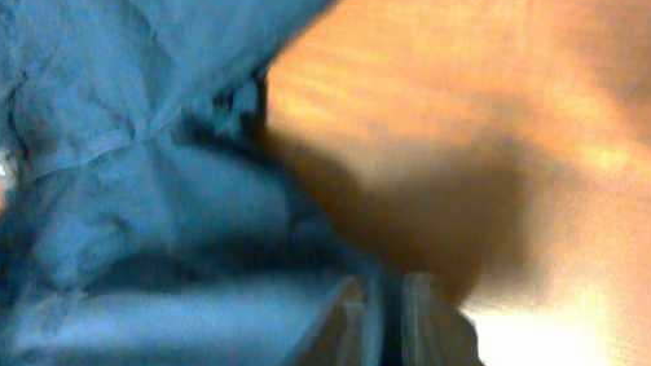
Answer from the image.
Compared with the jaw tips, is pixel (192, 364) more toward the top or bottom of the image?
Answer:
Pixel (192, 364) is nearer the bottom of the image than the jaw tips.
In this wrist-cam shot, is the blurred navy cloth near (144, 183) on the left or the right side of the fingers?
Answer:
It's left for the blurred navy cloth near (144, 183).
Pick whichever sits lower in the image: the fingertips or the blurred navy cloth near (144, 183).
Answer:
The fingertips are lower in the image.
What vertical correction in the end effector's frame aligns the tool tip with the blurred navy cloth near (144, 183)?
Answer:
Shift 8.3 cm down.
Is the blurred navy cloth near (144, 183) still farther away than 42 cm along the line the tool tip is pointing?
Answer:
No
